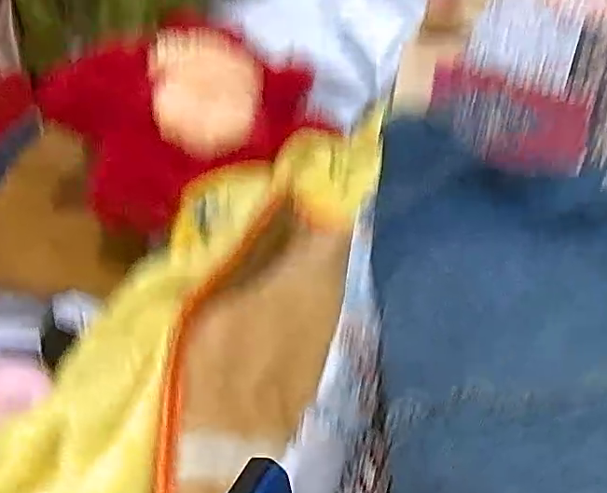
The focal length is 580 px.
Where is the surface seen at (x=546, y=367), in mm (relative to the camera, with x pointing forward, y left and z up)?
(236, -108, -54)

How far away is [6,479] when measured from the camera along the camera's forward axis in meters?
0.267

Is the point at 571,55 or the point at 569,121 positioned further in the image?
the point at 571,55

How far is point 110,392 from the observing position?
0.282m

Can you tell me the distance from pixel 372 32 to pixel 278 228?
624 millimetres

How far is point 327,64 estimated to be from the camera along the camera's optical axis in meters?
0.780

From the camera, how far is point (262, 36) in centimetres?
82.2

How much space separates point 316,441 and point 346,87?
583mm

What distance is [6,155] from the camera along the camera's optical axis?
90.6cm

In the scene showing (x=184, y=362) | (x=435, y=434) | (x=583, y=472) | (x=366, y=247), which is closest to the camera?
(x=583, y=472)

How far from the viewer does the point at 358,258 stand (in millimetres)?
327

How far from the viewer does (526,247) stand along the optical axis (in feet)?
0.948

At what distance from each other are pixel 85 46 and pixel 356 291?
4.666 feet

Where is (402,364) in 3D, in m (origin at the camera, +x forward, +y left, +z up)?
(0.258, -0.045, -0.054)

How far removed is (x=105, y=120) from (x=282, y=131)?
0.185 meters

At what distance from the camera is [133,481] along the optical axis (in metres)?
0.257

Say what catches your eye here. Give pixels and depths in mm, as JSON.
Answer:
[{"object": "brown box", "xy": [256, 349], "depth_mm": 293}, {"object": "blue denim garment", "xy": [600, 367], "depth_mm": 229}, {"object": "red plush toy", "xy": [191, 125], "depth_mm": 530}, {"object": "yellow cloth", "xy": [105, 367], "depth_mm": 293}]

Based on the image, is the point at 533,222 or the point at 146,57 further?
the point at 146,57
